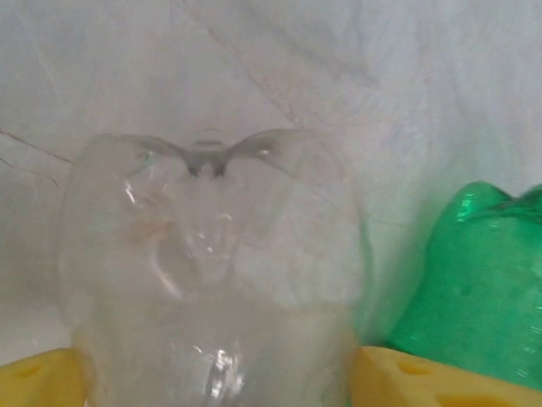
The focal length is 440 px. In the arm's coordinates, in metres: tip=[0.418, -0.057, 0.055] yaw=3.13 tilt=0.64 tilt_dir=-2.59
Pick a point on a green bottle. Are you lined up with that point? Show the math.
Green bottle: at (491, 311)
Spot straight below the gripper: (178, 342)
Error right in the image ≈ 0.093 m
Error up in the image ≈ -0.003 m
Image right, in the arm's axes = (cos(yaw), sin(yaw)) = (cos(3.13), sin(3.13)) = (-1.000, 0.012)
Image up, in the arm's axes = (-sin(yaw), cos(yaw)) = (-0.012, -1.000)
Move = error right × image right + error up × image up = 0.093 × (-1.000, 0.012) + (-0.003) × (-0.012, -1.000) = (-0.093, 0.004) m
Target = tip + move = (0.418, -0.057) + (-0.093, 0.004) = (0.325, -0.053) m
Length of the move = √((-0.093)² + 0.004²) = 0.093 m
Lined up (within 0.02 m)? 0.093 ≥ 0.02, so no
